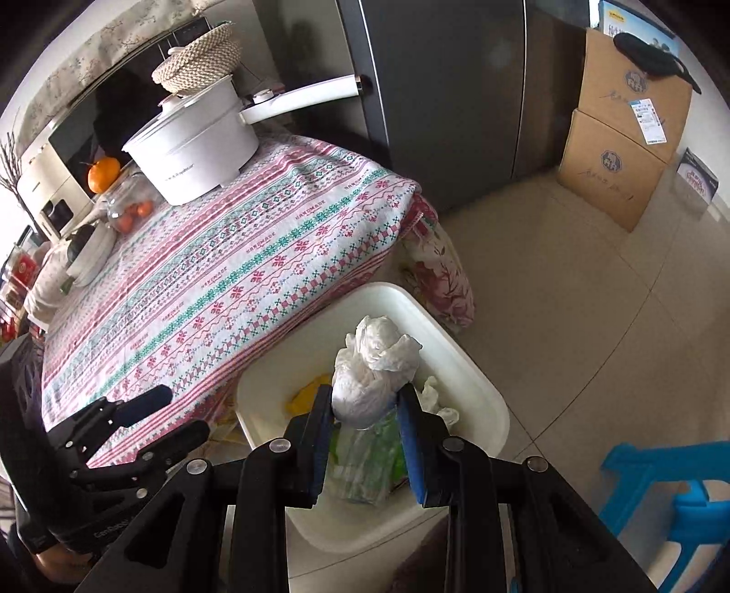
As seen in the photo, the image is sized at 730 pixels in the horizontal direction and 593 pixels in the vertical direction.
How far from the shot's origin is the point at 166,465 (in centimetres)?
11.3

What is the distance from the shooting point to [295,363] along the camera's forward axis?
0.318m

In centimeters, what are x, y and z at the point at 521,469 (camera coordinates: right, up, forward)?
(4.6, -4.4, 6.6)

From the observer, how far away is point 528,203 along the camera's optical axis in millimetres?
678

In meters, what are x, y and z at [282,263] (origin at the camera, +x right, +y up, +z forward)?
(-0.088, 0.059, 0.278)

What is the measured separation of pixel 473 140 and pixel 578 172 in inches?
18.08

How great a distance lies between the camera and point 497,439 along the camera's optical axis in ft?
0.690

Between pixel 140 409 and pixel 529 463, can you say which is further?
pixel 140 409

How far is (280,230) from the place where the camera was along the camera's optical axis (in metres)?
0.306

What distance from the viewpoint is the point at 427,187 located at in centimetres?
54.2

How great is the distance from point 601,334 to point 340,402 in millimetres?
652

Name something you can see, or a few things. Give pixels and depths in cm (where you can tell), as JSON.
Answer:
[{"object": "tabletop", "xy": [219, 283], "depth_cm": 28.8}, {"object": "blue stool", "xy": [698, 523]}, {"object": "bin", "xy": [461, 365], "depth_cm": 25.0}]

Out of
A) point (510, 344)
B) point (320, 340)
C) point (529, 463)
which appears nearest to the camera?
point (529, 463)

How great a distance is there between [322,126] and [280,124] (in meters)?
0.114

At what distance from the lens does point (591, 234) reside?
59.6cm

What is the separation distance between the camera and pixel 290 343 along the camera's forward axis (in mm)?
287

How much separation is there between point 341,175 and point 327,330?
0.663ft

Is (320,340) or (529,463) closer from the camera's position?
(529,463)
